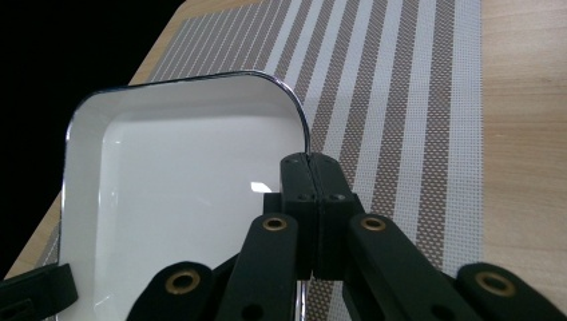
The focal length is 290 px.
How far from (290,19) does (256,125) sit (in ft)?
0.529

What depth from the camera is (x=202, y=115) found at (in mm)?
166

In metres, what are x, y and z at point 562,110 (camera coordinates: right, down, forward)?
(0.133, -0.024, 0.138)

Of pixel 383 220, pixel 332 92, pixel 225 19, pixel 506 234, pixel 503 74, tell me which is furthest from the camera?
pixel 225 19

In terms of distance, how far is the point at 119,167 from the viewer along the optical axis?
0.589 ft

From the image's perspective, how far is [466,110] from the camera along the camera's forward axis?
15.6 centimetres

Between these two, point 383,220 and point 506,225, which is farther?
point 506,225

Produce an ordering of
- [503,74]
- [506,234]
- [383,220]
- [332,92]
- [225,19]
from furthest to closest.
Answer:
[225,19], [332,92], [503,74], [506,234], [383,220]

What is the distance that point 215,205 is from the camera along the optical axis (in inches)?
5.78

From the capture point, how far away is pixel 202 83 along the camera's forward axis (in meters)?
0.145

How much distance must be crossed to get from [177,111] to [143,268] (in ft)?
0.295

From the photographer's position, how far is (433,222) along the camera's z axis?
0.443 ft

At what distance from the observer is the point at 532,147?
0.441 feet

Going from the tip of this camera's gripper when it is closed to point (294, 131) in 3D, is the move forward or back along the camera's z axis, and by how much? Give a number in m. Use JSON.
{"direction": "forward", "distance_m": 0.022}

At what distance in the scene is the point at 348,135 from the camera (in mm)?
177

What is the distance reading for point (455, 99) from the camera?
161 millimetres

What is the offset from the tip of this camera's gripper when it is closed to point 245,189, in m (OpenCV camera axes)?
(-0.027, 0.007, 0.028)

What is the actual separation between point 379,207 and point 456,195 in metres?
0.036

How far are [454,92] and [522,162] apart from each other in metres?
0.052

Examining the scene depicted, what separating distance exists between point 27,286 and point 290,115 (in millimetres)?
160

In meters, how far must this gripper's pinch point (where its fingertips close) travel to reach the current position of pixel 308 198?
0.034

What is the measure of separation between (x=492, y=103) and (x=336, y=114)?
84 mm

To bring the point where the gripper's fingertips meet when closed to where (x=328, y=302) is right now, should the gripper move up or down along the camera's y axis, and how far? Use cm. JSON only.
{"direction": "down", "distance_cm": 6.0}

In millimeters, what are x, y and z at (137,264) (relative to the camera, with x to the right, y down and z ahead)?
(-81, 58, 161)

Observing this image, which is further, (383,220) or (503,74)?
(503,74)

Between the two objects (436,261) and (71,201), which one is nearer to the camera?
(436,261)

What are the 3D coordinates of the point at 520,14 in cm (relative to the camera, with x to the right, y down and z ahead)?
(14.1, -8.7, 17.2)
